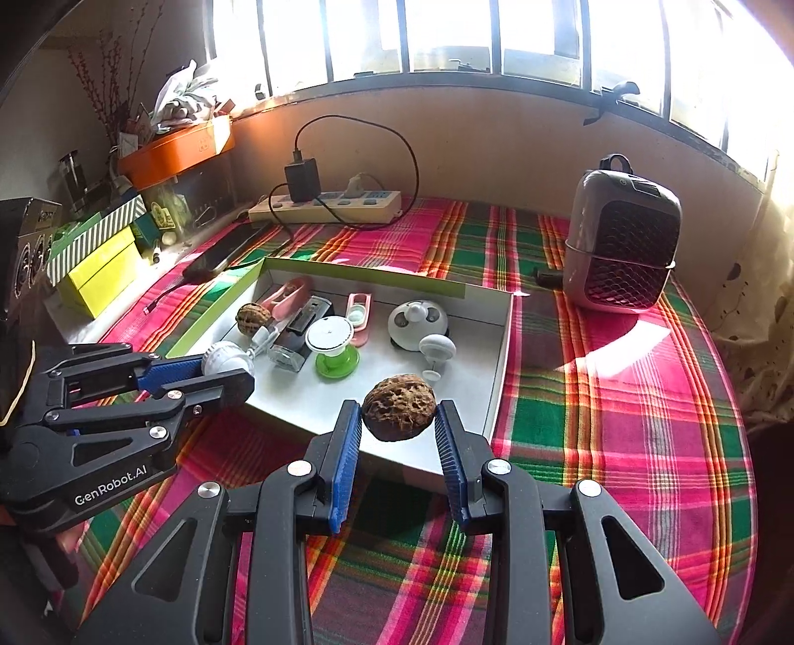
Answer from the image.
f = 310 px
Q1. If the two were slid sideways, each keeping its distance from the camera, until they overlapped in the picture, which of the walnut at (401,406) or the power strip at (376,207) would be on top?
A1. The walnut

Q2. Which of the power strip at (376,207) or the walnut at (401,406) could a straight wire from the camera reach using the shorter length?
A2. The walnut

